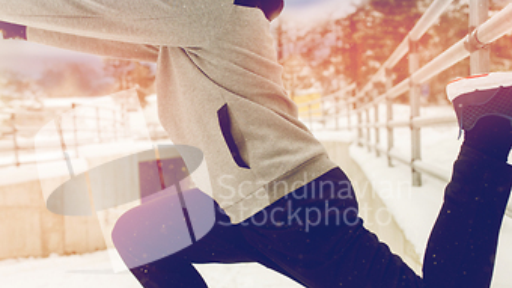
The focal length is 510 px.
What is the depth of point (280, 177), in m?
1.25
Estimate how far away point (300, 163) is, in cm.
125.4
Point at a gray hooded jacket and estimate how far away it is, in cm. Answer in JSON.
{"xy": [190, 62], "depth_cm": 127.3}
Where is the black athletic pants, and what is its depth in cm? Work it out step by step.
Location: (336, 261)
Edge pixels: (131, 270), (493, 255)
Size in pixels = √((493 − 131)² + (270 − 255)²) = 362 px
Physical size ≈ 88.8 cm
Distance from the camera = focal length × physical size ÷ size in pixels = 510 × 88.8 ÷ 362 = 125.1 cm
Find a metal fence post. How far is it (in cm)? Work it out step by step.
Location: (414, 113)
Edge pixels: (410, 38), (416, 186)
Size in pixels = √((416 − 410)² + (186 − 38)²) = 148 px
Physical size ≈ 82.6 cm
Distance from the camera = focal length × physical size ÷ size in pixels = 510 × 82.6 ÷ 148 = 284.6 cm
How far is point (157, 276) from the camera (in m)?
1.47
